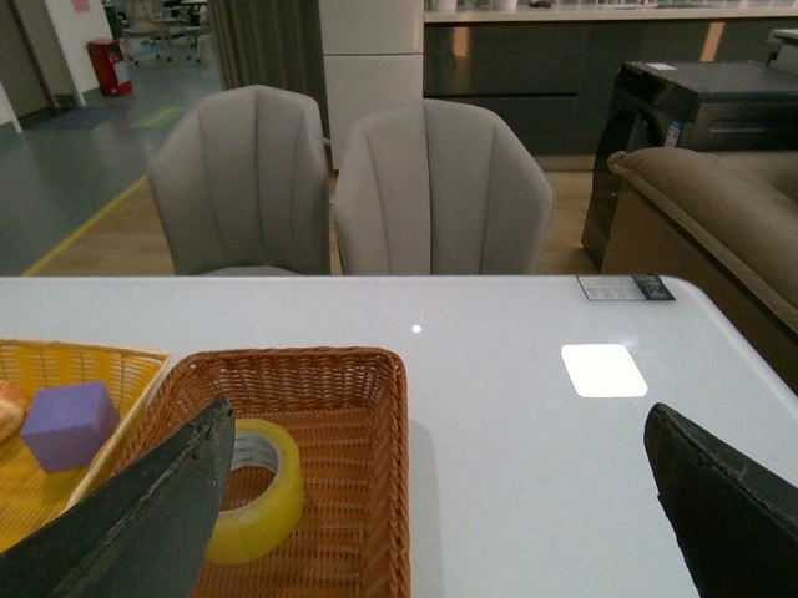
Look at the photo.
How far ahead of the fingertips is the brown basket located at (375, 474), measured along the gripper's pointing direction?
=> 24.8 centimeters.
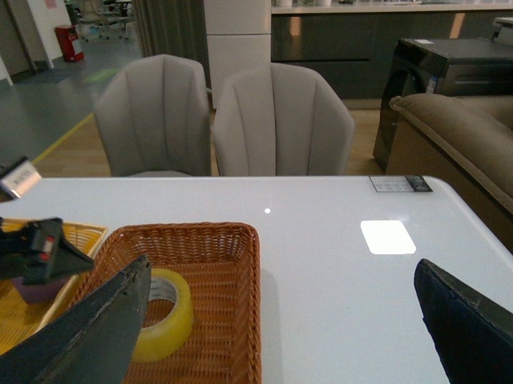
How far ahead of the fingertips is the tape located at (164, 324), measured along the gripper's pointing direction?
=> 17.8 centimeters.
